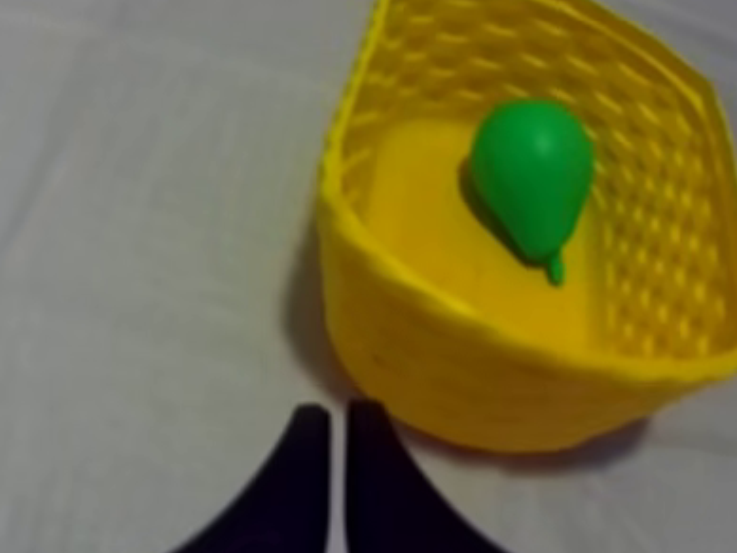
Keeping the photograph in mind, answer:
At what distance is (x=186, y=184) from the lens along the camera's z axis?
33.6 cm

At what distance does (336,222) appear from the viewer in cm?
22.4

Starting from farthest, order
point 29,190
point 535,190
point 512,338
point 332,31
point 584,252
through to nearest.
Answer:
point 332,31 > point 584,252 > point 535,190 > point 29,190 > point 512,338

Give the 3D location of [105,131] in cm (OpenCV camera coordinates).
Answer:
(-12.8, -7.0, 33.9)

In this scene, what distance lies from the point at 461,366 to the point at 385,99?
7.05 inches

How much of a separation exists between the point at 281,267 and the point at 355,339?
0.240ft

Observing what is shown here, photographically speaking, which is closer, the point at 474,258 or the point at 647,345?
the point at 647,345

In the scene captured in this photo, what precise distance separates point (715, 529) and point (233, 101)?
32.4cm

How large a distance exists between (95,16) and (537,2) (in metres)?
0.244

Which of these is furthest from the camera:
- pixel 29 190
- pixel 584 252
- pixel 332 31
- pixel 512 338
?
pixel 332 31

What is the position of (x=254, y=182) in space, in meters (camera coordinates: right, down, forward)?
(-0.054, -0.045, 0.347)

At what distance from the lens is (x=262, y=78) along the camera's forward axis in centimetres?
39.0

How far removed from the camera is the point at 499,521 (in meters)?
0.285

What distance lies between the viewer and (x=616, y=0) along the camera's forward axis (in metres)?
0.554

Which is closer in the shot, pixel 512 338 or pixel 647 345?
pixel 512 338

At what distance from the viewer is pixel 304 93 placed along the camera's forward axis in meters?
0.392

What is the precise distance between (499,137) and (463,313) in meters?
0.155

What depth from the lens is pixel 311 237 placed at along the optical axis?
0.339m

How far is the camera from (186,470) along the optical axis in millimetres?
262

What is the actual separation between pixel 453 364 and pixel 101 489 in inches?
5.30

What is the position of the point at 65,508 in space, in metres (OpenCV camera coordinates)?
(-0.109, 0.084, 0.240)

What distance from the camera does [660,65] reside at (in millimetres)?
345

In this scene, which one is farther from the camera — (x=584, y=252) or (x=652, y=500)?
(x=584, y=252)
